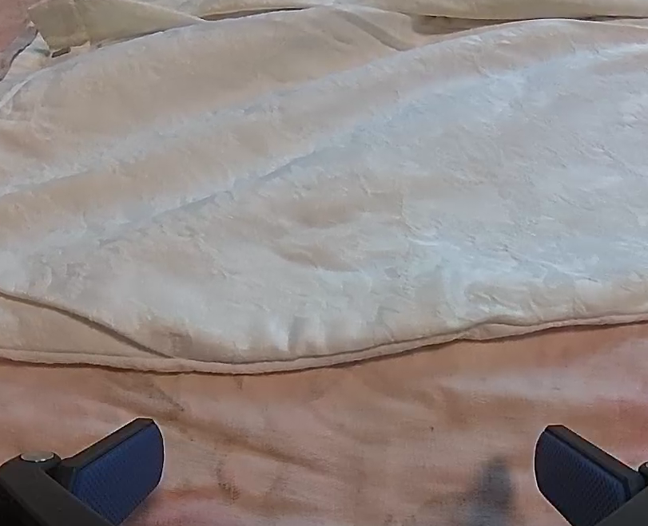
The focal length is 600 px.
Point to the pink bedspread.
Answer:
[363, 414]
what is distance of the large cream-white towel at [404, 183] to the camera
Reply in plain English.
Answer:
Approximately 227 mm.
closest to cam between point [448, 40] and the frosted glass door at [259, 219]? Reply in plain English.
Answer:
I don't see any frosted glass door in this image.
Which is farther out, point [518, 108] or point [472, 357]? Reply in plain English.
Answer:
Farther: point [518, 108]
